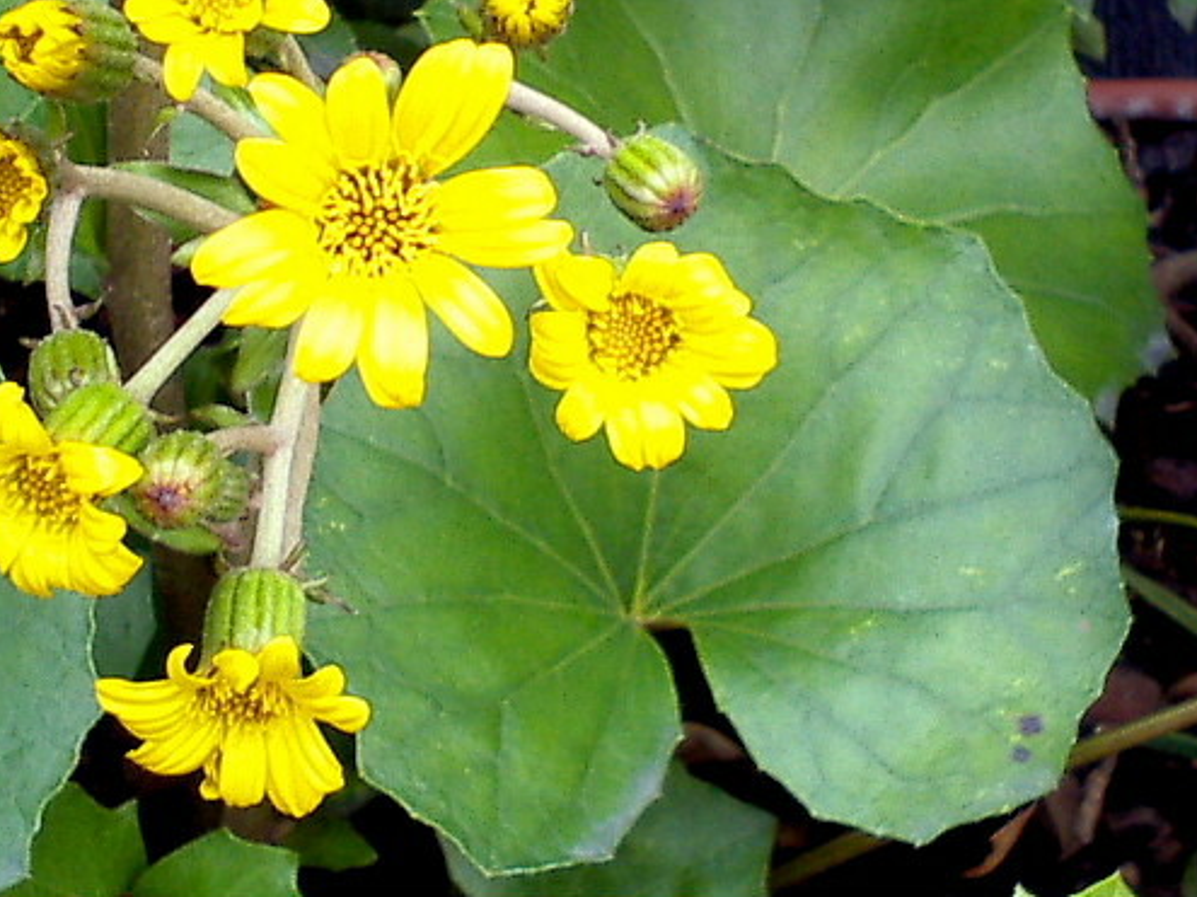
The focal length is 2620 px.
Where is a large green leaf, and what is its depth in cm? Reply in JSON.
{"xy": [755, 545], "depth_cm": 41.8}
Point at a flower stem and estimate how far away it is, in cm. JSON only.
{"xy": [286, 470], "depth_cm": 36.0}
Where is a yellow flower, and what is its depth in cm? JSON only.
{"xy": [380, 218], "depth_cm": 34.7}
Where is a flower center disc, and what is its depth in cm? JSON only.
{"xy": [376, 218], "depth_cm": 34.8}
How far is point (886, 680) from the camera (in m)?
0.401
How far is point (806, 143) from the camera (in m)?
0.488
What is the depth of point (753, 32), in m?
0.490
